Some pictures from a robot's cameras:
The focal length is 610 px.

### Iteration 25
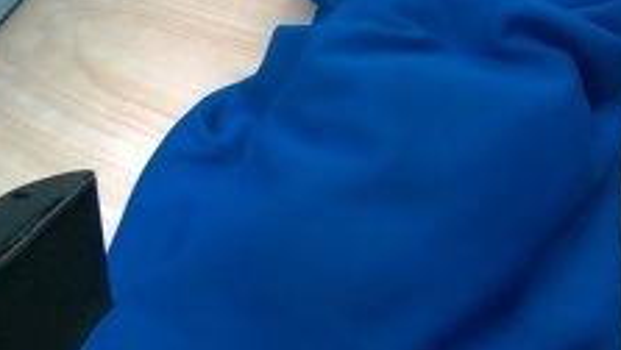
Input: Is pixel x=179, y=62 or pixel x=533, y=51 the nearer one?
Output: pixel x=533, y=51
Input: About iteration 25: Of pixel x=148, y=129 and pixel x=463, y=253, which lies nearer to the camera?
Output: pixel x=463, y=253
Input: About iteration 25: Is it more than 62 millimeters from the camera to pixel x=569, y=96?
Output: Yes

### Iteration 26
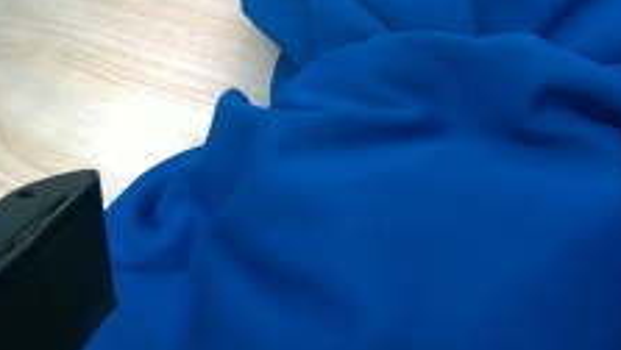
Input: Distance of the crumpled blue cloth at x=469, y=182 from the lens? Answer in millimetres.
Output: 82
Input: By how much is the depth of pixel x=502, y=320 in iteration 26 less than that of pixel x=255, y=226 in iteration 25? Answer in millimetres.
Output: 48
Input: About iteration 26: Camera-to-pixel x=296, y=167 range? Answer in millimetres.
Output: 95

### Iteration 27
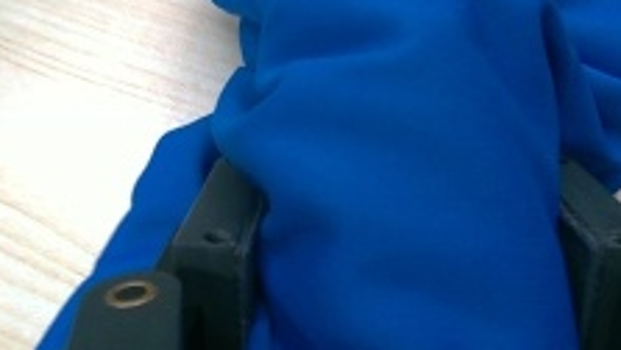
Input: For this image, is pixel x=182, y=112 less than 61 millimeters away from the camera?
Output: No
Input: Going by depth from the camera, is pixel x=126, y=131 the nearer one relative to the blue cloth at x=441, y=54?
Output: No
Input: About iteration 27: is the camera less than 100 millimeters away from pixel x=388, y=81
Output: Yes
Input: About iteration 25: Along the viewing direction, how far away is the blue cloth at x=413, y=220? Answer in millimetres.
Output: 117
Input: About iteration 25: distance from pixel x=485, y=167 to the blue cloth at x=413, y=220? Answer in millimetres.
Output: 19
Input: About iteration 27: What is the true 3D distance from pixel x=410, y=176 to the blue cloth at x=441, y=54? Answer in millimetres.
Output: 16
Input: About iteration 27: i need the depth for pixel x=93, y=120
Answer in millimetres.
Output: 131
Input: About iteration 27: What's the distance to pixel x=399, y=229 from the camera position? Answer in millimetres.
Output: 68
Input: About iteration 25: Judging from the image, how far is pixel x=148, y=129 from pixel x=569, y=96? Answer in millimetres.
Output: 120
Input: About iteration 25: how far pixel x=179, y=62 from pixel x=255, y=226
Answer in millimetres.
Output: 94
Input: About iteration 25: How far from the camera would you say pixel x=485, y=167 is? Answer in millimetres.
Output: 121
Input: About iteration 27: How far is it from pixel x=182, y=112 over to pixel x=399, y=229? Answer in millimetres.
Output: 75
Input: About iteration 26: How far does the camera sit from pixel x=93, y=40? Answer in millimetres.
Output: 169
